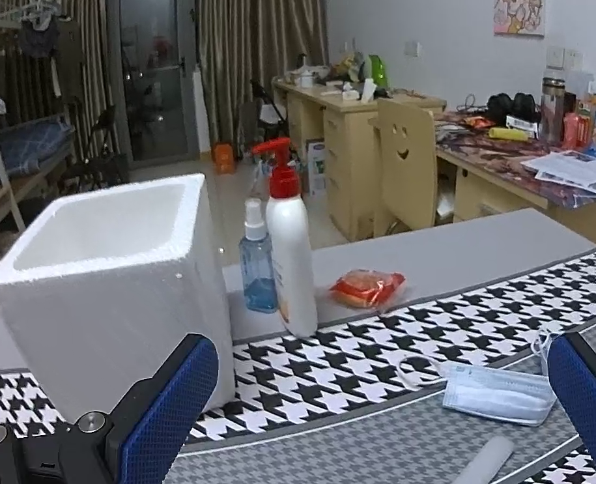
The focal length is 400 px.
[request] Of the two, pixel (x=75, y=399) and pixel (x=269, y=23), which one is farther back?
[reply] pixel (x=269, y=23)
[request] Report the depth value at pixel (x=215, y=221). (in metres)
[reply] ~2.505 metres
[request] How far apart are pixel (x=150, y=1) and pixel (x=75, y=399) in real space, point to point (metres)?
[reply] ~3.845 metres
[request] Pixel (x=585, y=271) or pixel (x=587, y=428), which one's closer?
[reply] pixel (x=587, y=428)
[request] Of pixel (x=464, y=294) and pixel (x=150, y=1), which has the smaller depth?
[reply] pixel (x=464, y=294)
